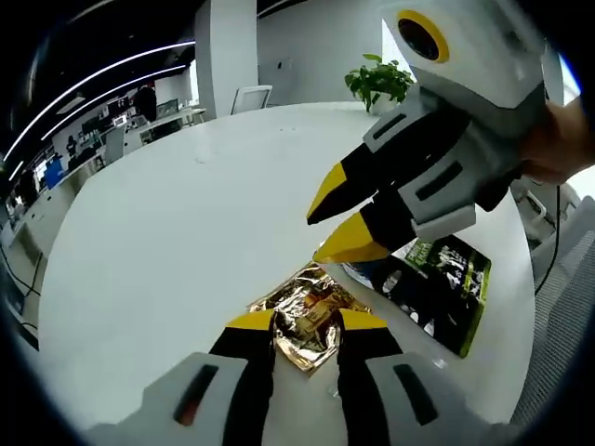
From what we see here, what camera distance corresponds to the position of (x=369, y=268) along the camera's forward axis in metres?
0.150

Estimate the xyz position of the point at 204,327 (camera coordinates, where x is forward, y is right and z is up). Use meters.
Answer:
(0.113, -0.069, -0.074)

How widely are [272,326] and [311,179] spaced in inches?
8.41

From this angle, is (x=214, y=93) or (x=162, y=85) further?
(x=162, y=85)

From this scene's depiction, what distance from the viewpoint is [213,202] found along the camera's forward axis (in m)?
0.233

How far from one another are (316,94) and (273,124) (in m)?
2.511

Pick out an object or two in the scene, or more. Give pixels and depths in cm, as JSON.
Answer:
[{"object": "dark green-edged sachet", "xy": [437, 288], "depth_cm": 12.7}, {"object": "white desk", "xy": [186, 233], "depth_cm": 18.8}]

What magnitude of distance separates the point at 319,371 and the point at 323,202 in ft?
0.364

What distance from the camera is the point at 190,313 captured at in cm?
12.0

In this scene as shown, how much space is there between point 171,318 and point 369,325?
5.48 inches

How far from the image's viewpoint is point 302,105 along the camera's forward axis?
3.443 ft

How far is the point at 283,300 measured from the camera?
0.438ft

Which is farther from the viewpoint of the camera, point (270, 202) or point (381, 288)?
point (270, 202)

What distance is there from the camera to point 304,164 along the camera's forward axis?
1.014 feet

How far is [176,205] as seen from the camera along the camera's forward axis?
23.0 centimetres

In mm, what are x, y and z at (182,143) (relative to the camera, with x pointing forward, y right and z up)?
(498, -374, 248)

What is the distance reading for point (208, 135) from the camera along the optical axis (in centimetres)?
54.2

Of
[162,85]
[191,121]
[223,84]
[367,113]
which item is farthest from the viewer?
[162,85]
